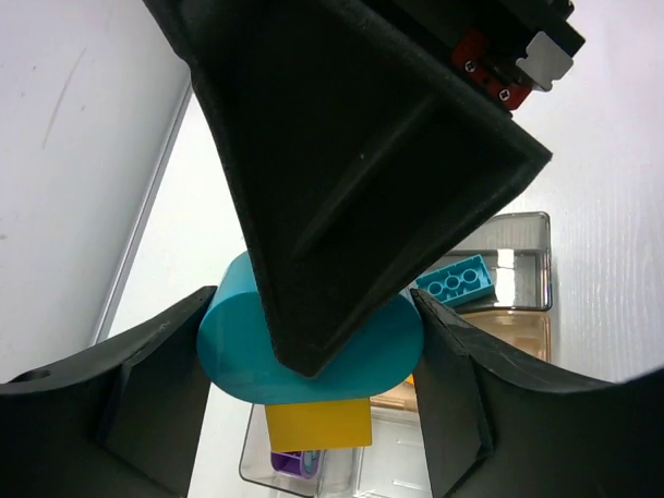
**Report the depth value at the point at [266, 80]. Answer in a sentence.**
The point at [266, 80] appears at a camera distance of 7.9 cm.

**Figure out whether the point at [581, 157] or the point at [290, 379] is nearer the camera. Answer in a sentence.**
In the depth comparison of the point at [290, 379] and the point at [581, 157], the closer one is the point at [290, 379].

**The point at [641, 166] and the point at [389, 313]: which one is nearer to the camera? Answer in a sentence.**
Between the point at [641, 166] and the point at [389, 313], the lens is nearest to the point at [389, 313].

